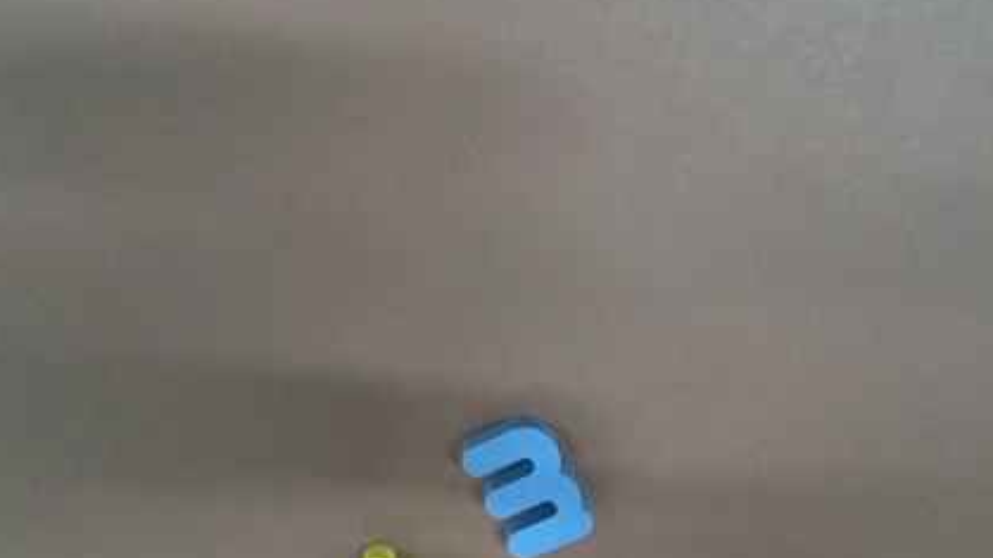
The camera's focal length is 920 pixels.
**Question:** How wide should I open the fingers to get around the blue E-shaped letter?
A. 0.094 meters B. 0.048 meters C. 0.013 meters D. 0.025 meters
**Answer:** D

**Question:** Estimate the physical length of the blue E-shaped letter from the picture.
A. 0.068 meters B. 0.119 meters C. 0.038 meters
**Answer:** C

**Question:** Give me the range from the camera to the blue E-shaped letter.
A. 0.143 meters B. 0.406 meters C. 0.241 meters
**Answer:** C

